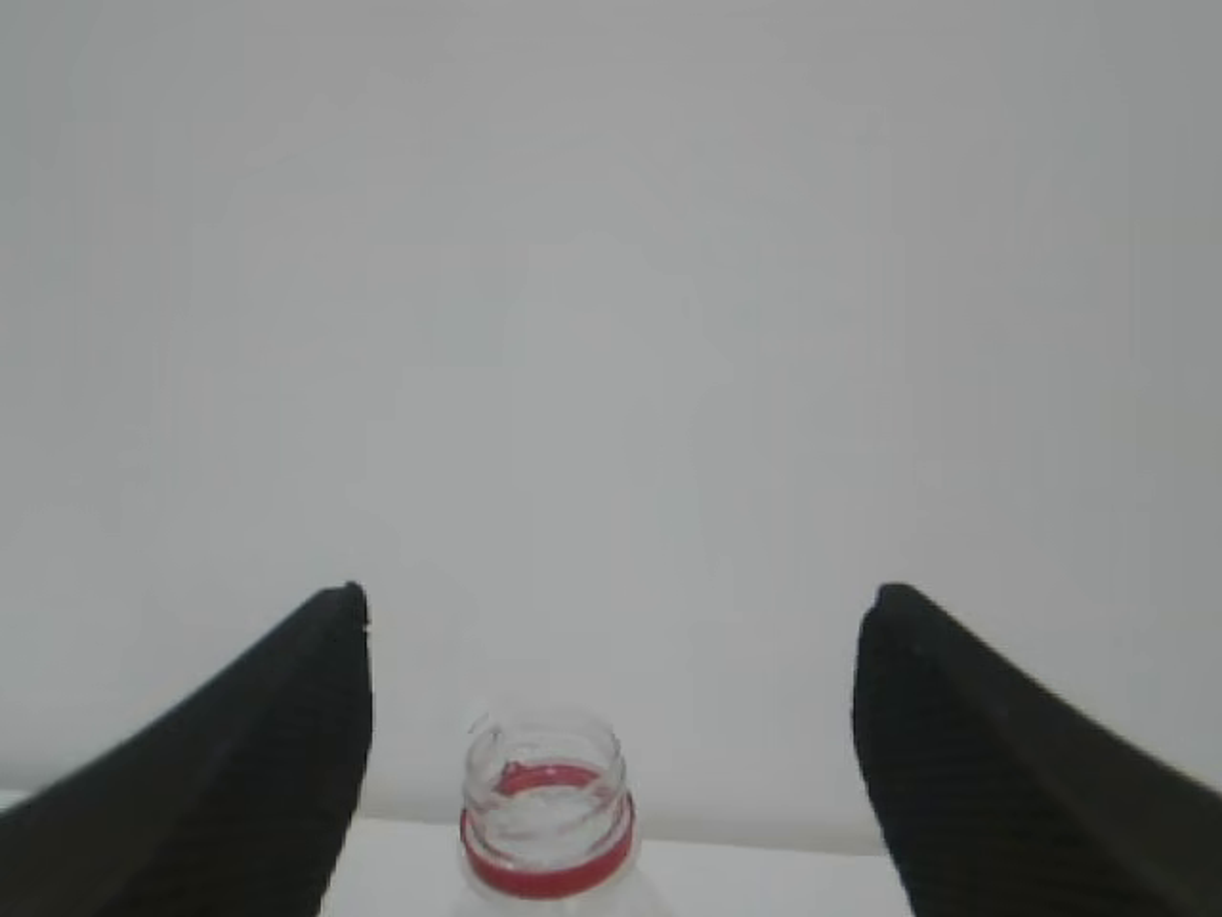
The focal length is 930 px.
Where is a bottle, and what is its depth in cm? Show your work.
Location: (548, 812)
Edges: (463, 813), (634, 813)
Size in the image = 634 - 463 = 171 px
Physical size ≈ 3.1 cm
Distance from the camera = focal length × physical size / size in the image = 930 × 3.1 / 171 = 16.9 cm
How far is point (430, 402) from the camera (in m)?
0.439
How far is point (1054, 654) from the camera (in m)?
0.432
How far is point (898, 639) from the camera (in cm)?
10.2
